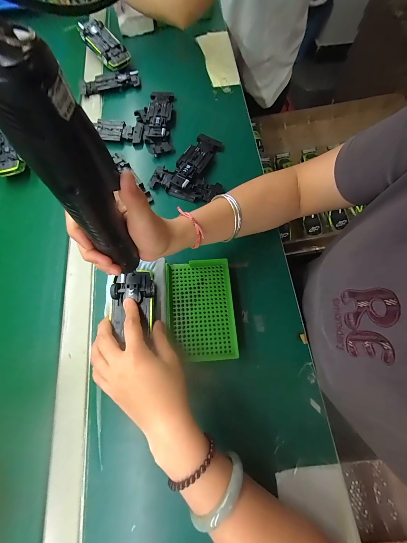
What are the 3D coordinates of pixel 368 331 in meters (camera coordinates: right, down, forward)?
(0.153, 0.056, 0.213)

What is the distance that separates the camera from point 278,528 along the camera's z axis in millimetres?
210

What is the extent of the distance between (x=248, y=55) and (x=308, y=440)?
85.8 centimetres

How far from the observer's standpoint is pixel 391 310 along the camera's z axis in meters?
0.204

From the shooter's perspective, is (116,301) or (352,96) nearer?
(116,301)

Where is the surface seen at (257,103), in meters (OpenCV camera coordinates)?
(0.168, -0.527, 0.719)

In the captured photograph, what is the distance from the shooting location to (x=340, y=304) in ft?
0.761

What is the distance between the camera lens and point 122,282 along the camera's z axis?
30.3 cm

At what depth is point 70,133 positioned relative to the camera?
0.397ft

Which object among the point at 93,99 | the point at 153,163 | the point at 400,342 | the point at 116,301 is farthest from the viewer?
the point at 93,99

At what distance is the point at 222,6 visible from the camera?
560mm

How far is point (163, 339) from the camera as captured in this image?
26.9 cm

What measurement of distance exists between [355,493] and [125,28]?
1.140 m

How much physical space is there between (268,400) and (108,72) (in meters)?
0.697

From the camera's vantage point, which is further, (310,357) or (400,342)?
(310,357)

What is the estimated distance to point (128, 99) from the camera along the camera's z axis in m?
0.496

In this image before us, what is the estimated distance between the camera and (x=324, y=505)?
0.255 metres

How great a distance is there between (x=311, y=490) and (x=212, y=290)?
0.851 ft

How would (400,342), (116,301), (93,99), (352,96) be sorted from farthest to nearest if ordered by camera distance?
(352,96) > (93,99) > (116,301) > (400,342)

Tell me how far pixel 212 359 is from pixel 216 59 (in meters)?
0.628

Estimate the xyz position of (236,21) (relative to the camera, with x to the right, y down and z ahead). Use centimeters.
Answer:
(8.5, -64.9, 59.4)

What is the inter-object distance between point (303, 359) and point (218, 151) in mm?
380

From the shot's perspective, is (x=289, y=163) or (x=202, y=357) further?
(x=289, y=163)
